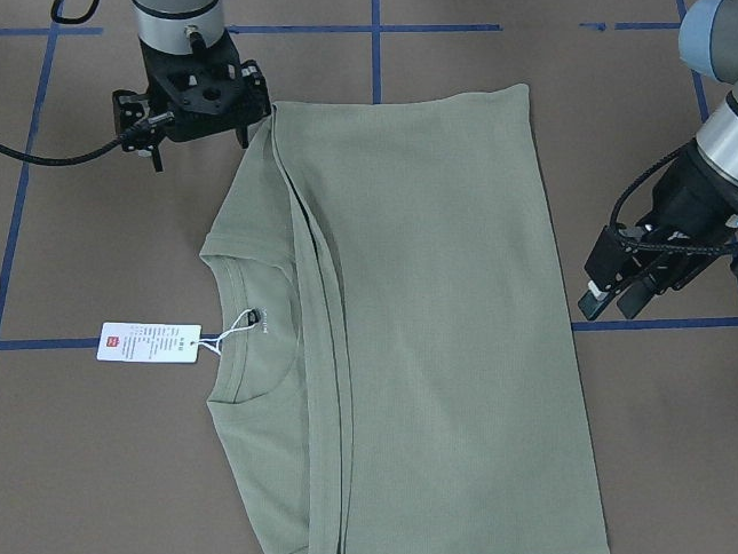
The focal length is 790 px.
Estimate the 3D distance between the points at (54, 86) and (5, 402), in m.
0.376
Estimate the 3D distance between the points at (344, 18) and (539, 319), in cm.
46.2
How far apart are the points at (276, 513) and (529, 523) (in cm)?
23.9
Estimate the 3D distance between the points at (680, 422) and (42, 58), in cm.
84.8
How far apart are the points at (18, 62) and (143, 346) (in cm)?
41.0
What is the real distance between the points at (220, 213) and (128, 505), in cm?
31.2
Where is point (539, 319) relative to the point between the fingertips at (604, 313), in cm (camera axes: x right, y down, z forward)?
-4.7, 1.8, 10.1
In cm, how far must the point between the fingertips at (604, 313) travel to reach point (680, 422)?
17.2
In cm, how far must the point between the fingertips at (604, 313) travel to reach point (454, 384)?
17.3
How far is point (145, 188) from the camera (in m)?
0.892
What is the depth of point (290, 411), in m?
0.792
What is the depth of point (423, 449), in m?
0.780
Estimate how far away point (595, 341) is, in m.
0.840
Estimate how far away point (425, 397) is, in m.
0.796
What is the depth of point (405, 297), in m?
0.841
